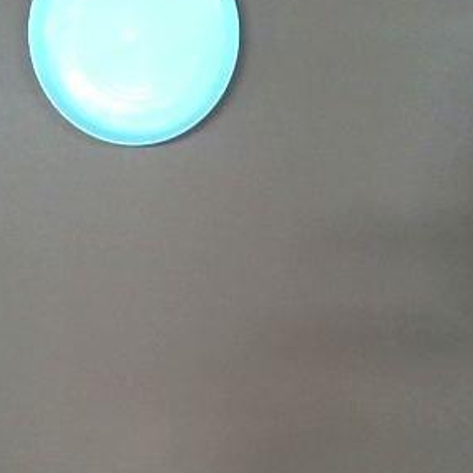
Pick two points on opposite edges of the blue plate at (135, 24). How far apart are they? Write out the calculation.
True size ≈ 18.4 cm
Opposite edges: (29, 33), (238, 33)
Size in pixels = 238 − 29 = 209 px
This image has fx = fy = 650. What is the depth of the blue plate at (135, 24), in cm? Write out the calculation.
Depth = focal length × true size ÷ size in pixels = 650 × 18.4 ÷ 209 = 57.2 cm
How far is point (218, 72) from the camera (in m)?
0.568
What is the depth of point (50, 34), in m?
0.569
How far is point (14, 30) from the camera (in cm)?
57.8
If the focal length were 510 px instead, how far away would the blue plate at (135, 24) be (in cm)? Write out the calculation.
Depth = focal length × true size ÷ size in pixels = 510 × 18.4 ÷ 209 = 44.9 cm
